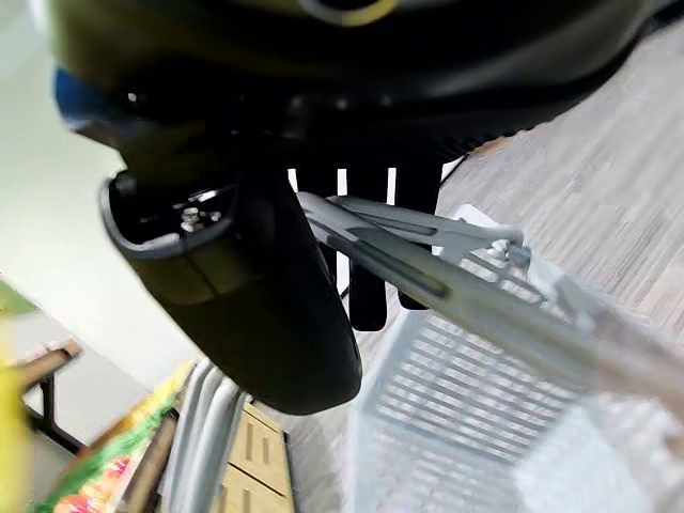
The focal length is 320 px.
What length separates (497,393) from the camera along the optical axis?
1.116ft

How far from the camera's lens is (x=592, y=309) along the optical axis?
14.1cm

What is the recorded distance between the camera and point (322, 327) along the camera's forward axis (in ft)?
0.216

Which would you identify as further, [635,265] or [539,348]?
[635,265]

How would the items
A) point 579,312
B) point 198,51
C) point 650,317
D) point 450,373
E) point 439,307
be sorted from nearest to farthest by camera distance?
1. point 198,51
2. point 439,307
3. point 579,312
4. point 450,373
5. point 650,317

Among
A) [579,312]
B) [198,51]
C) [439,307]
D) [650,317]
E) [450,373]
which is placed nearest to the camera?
[198,51]

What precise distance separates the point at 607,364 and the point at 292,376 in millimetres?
91

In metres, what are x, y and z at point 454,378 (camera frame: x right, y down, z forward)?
(0.118, 0.117, 0.335)

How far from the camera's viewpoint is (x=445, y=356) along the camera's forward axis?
0.329m

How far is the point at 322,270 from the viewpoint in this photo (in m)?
0.064

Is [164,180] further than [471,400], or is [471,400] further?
[471,400]

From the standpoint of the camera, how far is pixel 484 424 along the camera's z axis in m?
0.345

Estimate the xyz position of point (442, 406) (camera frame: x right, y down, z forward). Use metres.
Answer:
(0.109, 0.150, 0.344)

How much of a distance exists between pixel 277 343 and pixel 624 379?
0.102 meters

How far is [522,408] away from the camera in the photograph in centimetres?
34.3

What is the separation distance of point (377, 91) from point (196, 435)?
0.424 feet

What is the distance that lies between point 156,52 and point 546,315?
0.336 feet

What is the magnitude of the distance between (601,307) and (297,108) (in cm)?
15.7

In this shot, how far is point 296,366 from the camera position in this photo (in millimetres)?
66

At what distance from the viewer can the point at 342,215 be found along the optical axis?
0.303 feet

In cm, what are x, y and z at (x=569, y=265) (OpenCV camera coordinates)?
(77.7, -0.2, 109.9)

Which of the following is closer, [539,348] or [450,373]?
[539,348]

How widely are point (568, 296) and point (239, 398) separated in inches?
6.09
